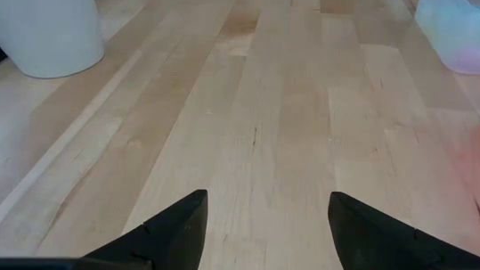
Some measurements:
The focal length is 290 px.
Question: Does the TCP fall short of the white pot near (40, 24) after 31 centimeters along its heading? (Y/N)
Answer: N

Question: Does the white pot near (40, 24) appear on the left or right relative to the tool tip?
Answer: left

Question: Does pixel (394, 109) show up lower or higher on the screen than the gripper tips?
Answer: higher

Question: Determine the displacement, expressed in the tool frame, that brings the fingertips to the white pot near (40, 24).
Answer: left: 20.6 centimeters; up: 8.0 centimeters; forward: 20.3 centimeters

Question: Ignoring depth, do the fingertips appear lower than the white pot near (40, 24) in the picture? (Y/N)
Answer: Y

